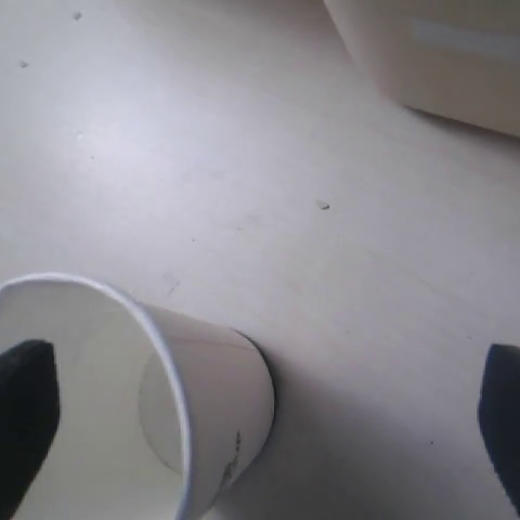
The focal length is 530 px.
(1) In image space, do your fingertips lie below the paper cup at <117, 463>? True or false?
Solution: false
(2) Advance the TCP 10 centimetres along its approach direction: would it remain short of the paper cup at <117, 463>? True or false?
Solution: false
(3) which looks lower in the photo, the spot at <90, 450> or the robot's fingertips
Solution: the spot at <90, 450>
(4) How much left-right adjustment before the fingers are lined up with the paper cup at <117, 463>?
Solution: 0.052 metres left
